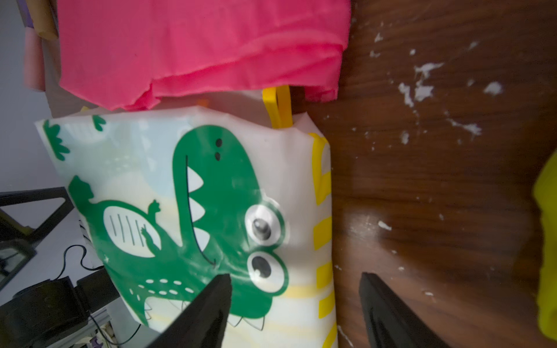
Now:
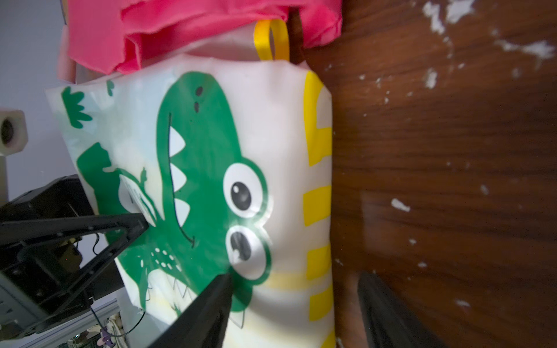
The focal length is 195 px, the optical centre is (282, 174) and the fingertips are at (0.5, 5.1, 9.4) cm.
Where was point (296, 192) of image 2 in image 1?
[308, 225]
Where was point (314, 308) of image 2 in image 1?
[322, 308]
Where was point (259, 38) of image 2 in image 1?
[267, 96]
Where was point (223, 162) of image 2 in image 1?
[245, 202]
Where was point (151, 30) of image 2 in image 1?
[179, 94]
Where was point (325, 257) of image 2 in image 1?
[329, 270]
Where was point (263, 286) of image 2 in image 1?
[281, 296]
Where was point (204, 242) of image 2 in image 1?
[225, 264]
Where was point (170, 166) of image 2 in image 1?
[189, 200]
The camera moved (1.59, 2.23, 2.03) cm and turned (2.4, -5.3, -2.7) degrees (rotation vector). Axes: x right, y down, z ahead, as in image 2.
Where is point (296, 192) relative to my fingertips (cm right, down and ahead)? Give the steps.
Same point in image 1: (308, 225)
Lens distortion: small
Without the rotation = (308, 225) rotated by (-2.4, 5.3, 2.7) degrees = (324, 236)
Parallax in y = 236 - 192 = 44 px
Pixels from centre = 236 - 174 = 62 px
Depth = (focal length × move down - pixels from centre × move ahead) / parallax = (195 × 2.23 - 62 × 2.03) / 44 = (434.85 - 125.86) / 44 = 308.99 / 44 = 7.0 cm
Right of the camera = (x - centre x) × depth / focal length = (296 - 282) × 7.0 / 195 = 0.5 cm
Down from the camera = (y - centre y) × depth / focal length = (192 - 174) × 7.0 / 195 = 0.6 cm
Offset = (right, down, depth) - fingertips = (0.5, 0.6, 7.0) - (0.5, 5.1, 9.4) = (0.0, -4.5, -2.4) cm
Between the fingers? no
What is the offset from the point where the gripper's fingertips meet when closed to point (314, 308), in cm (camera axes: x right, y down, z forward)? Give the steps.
Same point in image 1: (322, 308)
Lens distortion: small
Without the rotation = (322, 308) rotated by (-2.4, 5.3, 2.7) degrees = (336, 326)
Parallax in x = 336 - 314 = 22 px
Pixels from centre = 336 - 282 = 54 px
Depth = (focal length × move right - pixels from centre × move ahead) / parallax = (195 × 1.59 - 54 × 2.03) / 22 = (310.05 - 109.62) / 22 = 200.43 / 22 = 9.1 cm
Right of the camera ≈ 1.5 cm
Down from the camera ≈ 5.8 cm
Offset = (right, down, depth) - fingertips = (1.5, 5.8, 9.1) - (0.5, 5.1, 9.4) = (1.0, 0.7, -0.3) cm
Between the fingers? yes
